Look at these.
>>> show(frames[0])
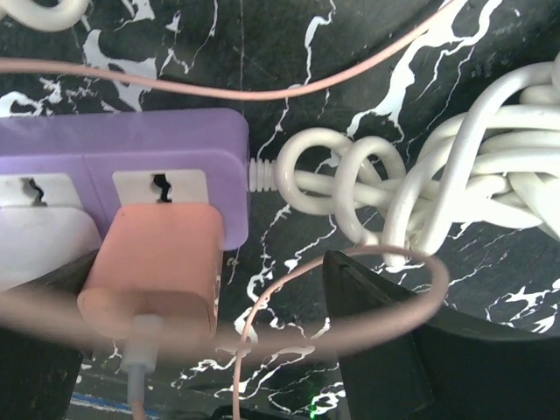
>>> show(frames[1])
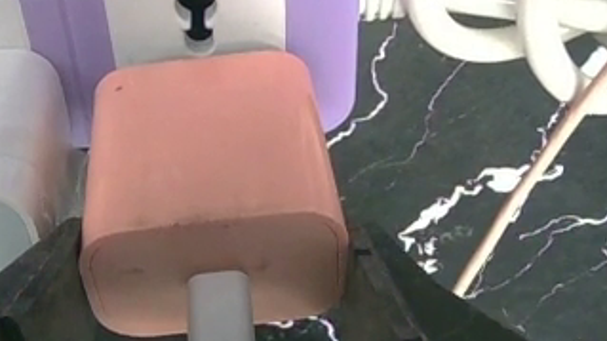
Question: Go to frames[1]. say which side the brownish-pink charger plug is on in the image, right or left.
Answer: left

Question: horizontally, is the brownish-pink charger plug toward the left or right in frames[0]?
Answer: left

